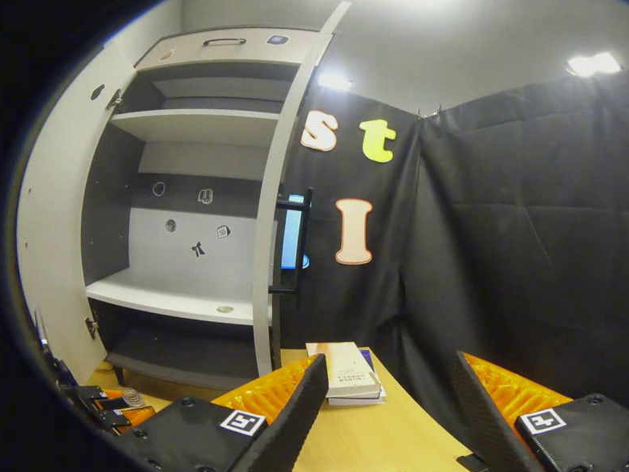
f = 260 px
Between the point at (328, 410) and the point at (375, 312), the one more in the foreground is the point at (328, 410).
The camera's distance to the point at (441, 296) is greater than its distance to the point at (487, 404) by 81.1 cm.
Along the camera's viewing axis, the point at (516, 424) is 4.3 cm out.
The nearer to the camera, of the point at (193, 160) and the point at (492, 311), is the point at (492, 311).
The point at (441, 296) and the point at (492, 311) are 24.3 cm apart.
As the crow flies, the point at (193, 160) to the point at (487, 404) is 92.5 cm.
